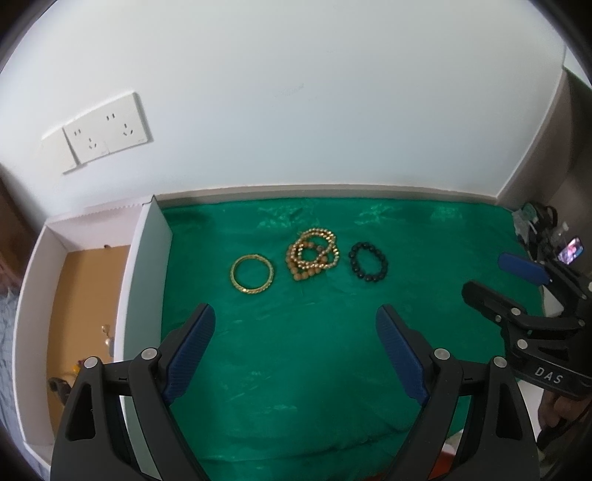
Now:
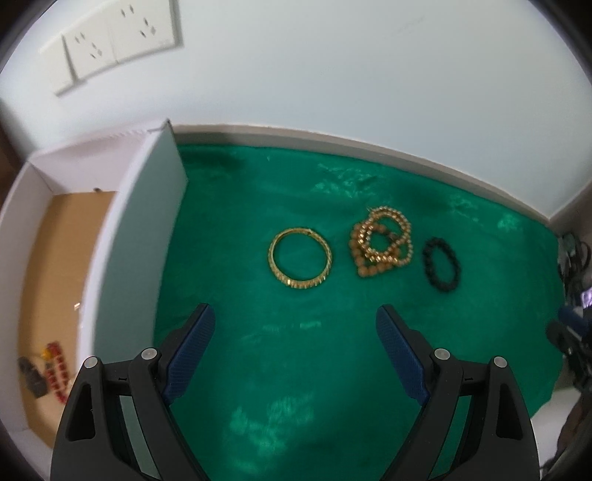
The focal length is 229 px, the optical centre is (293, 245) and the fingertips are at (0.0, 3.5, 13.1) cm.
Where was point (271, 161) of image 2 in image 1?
[226, 212]
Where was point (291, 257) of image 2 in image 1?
[245, 275]
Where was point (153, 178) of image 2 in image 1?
[150, 234]
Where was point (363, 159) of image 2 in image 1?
[290, 197]
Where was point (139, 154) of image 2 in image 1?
[140, 219]
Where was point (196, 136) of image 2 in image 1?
[172, 201]
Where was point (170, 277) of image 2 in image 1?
[168, 300]
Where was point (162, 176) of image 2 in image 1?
[156, 232]
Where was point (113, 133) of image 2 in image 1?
[118, 206]
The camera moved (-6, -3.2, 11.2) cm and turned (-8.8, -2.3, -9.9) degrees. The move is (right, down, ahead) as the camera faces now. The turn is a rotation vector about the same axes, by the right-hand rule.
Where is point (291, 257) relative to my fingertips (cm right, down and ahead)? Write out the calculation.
In image 1: (245, 275)
Lens distortion: small
With the camera's turn undone = (245, 275) rotated by (8.8, 2.3, 9.9) degrees = (253, 232)
Disparity in x = 253 − 291 = -38 px
Pixels from centre = 253 − 293 = -40 px
Depth = (focal length × move right − pixels from centre × move ahead) ÷ disparity = (229 × (-6) − (-40) × 11.2) ÷ (-38) = (-1374 − (-448)) ÷ (-38) = -926 ÷ (-38) = 24.4 cm
Right of the camera = (x − centre x) × depth ÷ focal length = (291 − 293) × 24.4 ÷ 229 = -0.2 cm
Down from the camera = (y − centre y) × depth ÷ focal length = (257 − 245) × 24.4 ÷ 229 = 1.3 cm
Offset = (right, down, depth) − fingertips = (-0.2, 1.3, 24.4) − (0.0, 3.5, 13.1) = (-0.2, -2.2, 11.3) cm
Between the fingers? no
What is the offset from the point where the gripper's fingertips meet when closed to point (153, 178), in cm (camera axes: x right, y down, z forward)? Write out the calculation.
In image 1: (150, 234)
Lens distortion: too large to triangulate
Depth by eye ≈ 17.4 cm
Right of the camera ≈ -12.8 cm
Down from the camera ≈ -6.2 cm
Offset = (right, down, depth) − fingertips = (-12.8, -6.2, 17.4) − (0.0, 3.5, 13.1) = (-12.8, -9.7, 4.3) cm
Between the fingers? no
